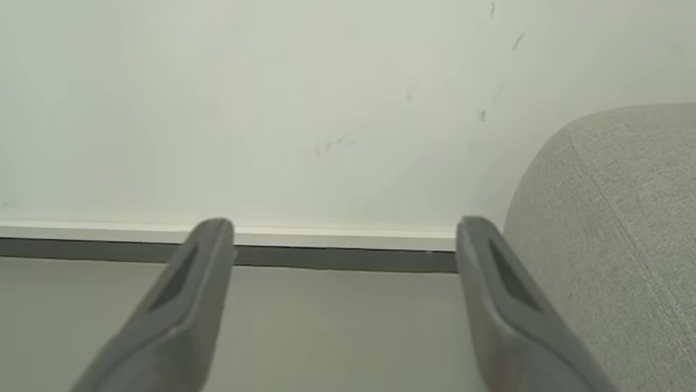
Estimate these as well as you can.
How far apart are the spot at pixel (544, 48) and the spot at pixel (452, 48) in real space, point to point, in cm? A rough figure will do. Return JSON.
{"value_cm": 10}
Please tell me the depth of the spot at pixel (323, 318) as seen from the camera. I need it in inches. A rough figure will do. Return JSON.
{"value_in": 29}
